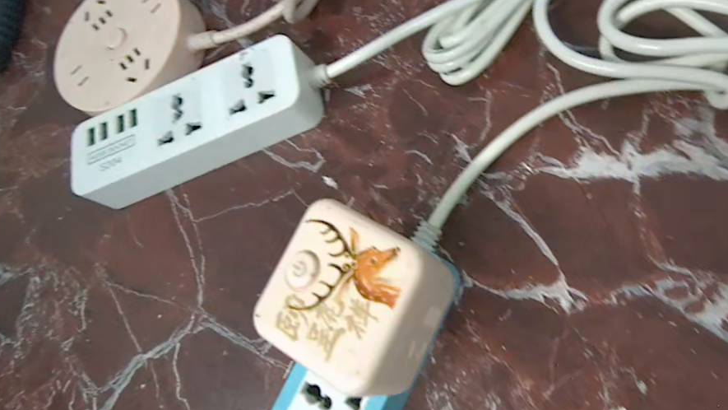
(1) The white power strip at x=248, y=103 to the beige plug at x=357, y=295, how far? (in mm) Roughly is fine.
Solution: 164mm
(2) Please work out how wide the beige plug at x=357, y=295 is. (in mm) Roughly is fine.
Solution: 69mm
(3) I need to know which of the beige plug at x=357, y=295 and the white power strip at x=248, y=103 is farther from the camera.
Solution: the white power strip
